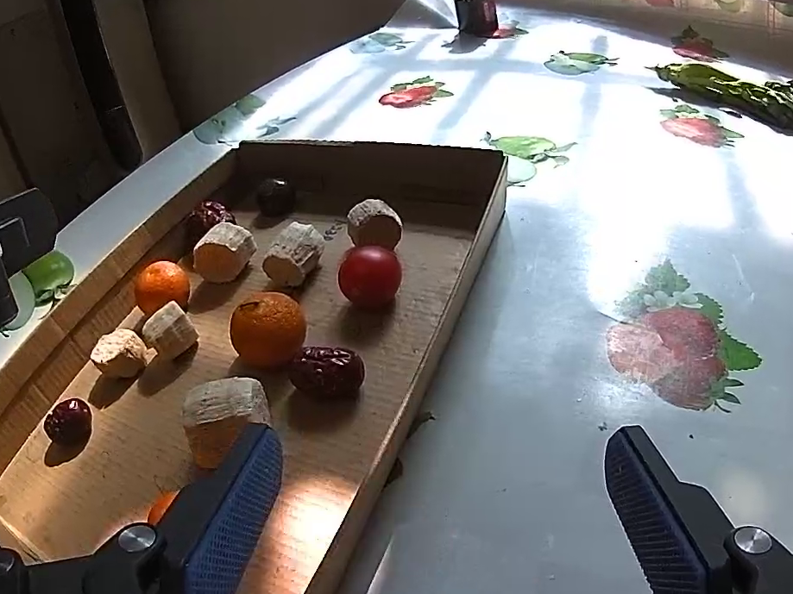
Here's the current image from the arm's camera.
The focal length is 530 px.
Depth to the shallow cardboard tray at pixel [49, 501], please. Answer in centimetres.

Approx. 18.1 centimetres.

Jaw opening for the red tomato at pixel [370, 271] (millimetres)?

Approx. 30 millimetres.

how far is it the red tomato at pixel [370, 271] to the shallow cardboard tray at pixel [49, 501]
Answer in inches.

Approx. 7.6 inches.

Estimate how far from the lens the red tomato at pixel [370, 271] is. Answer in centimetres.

Approx. 24.6 centimetres.

